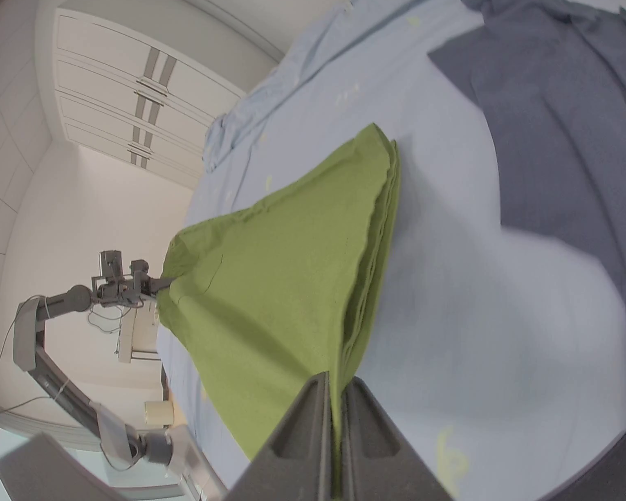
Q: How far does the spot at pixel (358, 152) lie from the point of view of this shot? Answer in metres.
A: It's roughly 0.202 m from the lens.
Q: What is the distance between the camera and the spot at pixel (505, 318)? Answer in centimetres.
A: 8.9 cm, roughly.
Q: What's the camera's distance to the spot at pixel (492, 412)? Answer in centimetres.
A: About 7.4 cm from the camera.
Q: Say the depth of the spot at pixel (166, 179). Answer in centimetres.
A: That's 207.7 cm.
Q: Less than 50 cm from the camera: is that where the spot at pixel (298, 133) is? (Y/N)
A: Y.
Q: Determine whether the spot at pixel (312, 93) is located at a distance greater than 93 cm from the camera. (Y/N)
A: N.
